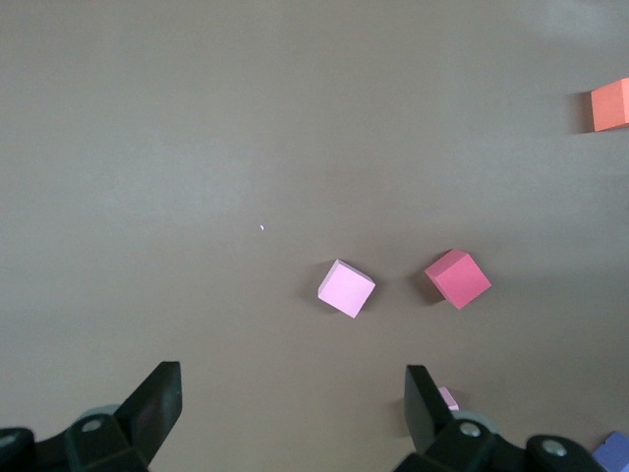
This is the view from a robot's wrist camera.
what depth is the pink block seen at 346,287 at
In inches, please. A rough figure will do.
22 inches
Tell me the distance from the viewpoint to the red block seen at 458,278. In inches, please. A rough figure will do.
22 inches
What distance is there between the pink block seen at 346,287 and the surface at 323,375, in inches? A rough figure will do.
7 inches
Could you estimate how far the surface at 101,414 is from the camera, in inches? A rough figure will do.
4 inches
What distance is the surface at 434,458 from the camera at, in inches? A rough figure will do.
3 inches
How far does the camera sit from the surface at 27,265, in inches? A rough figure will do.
24 inches
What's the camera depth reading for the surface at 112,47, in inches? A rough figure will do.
23 inches
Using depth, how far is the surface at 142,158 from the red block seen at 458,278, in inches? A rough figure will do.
20 inches
